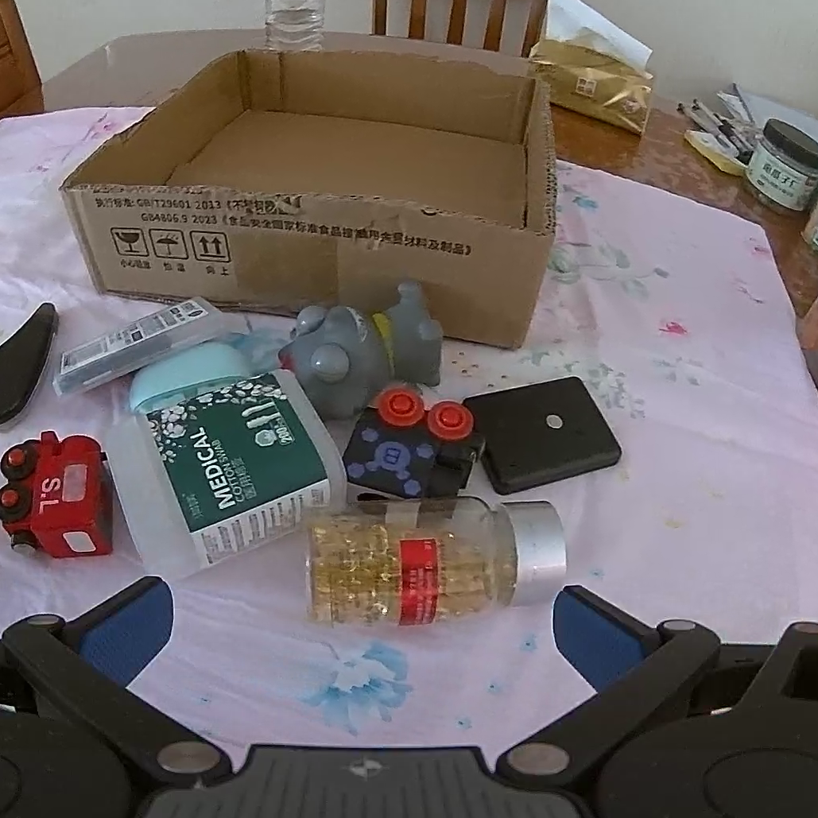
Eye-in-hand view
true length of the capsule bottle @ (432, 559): 3.6 inches.
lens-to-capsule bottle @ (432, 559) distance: 7.6 inches.
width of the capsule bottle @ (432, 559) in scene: 1.7 inches.
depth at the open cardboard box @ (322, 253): 10.7 inches.
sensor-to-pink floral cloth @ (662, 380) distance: 11.8 inches.
